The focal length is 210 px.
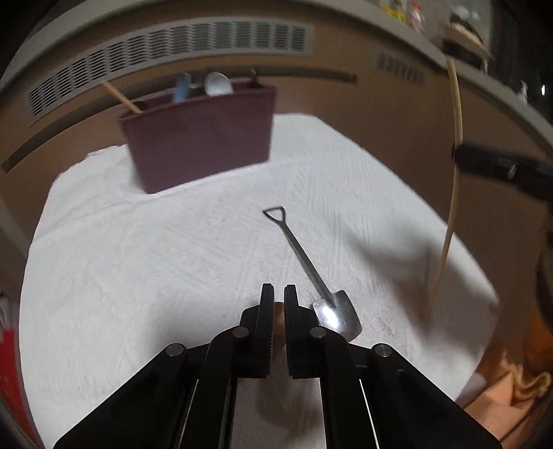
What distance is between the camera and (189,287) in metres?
0.16

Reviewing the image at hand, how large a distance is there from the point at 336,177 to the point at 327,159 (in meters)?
0.05

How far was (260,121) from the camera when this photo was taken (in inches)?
9.15

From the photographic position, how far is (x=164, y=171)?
21.8 cm

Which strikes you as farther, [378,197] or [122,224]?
[378,197]

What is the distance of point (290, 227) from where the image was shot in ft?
0.69

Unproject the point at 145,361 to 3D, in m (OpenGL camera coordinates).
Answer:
(-0.099, -0.096, -0.115)

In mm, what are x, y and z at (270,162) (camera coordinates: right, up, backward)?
(-10, 99, -285)

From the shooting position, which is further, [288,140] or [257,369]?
[288,140]

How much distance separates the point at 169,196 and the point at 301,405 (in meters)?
0.25

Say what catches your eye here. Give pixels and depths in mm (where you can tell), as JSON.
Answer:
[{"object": "wooden spoon", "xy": [279, 319]}, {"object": "metal shovel-shaped spoon", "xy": [313, 276], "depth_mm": 177}]

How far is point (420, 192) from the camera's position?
29.31 inches

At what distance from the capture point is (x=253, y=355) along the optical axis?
6.8 cm

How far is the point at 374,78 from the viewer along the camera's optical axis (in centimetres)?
41.1

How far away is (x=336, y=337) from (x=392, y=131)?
735 millimetres

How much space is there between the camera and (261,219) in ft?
0.70

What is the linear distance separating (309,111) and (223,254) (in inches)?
16.14

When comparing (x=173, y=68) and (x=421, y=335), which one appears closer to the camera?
(x=421, y=335)
